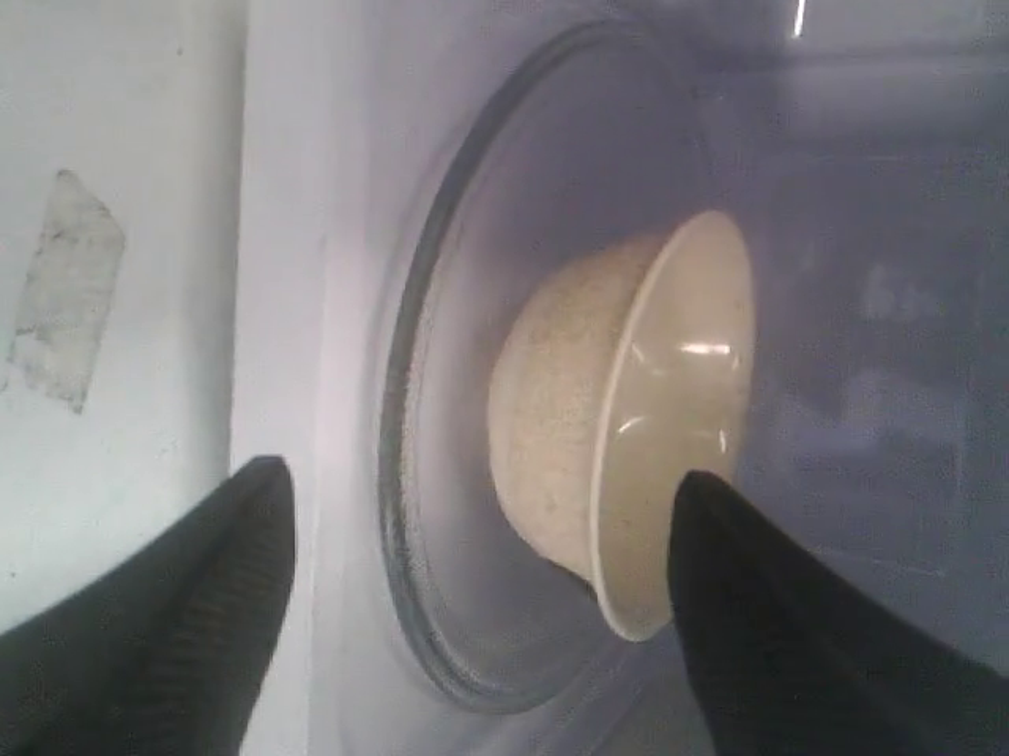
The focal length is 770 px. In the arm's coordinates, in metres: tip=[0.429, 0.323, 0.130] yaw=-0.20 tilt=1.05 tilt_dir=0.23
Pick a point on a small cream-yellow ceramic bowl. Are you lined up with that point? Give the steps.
Small cream-yellow ceramic bowl: at (631, 427)
Spot straight below the gripper: (27, 473)
Error right in the image ≈ 0.141 m
Error up in the image ≈ 0.008 m
Image right, in the arm's axes = (cos(yaw), sin(yaw)) = (cos(-0.20), sin(-0.20)) = (0.980, -0.199)
Image up, in the arm's axes = (-sin(yaw), cos(yaw)) = (0.199, 0.980)
Move = error right × image right + error up × image up = 0.141 × (0.980, -0.199) + 0.008 × (0.199, 0.980) = (0.140, -0.020) m
New position = tip + move = (0.429, 0.323) + (0.140, -0.020) = (0.569, 0.303) m
Distance to move = √(0.140² + (-0.020)²) = 0.141 m
Lined up (within 0.02 m)? 0.141 ≥ 0.02, so no
